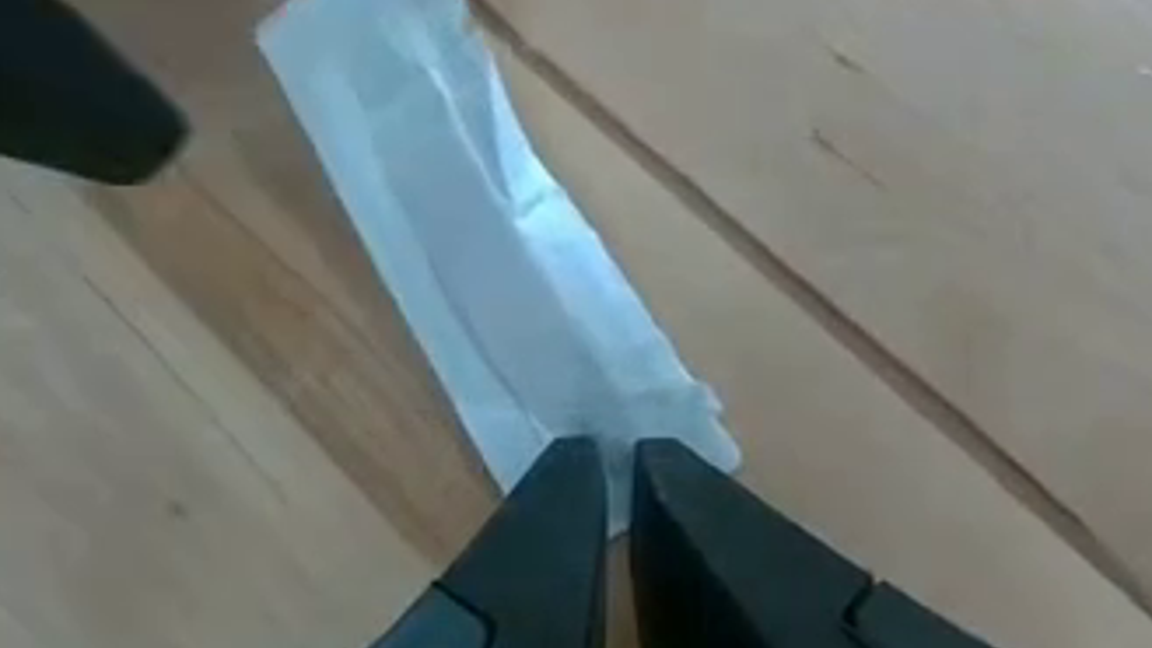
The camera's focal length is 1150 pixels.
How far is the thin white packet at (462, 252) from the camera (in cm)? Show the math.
Physical span ~ 1.7 cm
Endpoints: (394, 295), (561, 192)
Span in the image = sqrt((561 - 394)**2 + (295 - 192)**2) = 196 px
Depth = focal length * physical span / span in the image = 1150 * 1.7 / 196 = 10.0 cm
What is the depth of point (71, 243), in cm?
11.1
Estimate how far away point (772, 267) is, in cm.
9.8
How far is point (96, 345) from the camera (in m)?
0.109
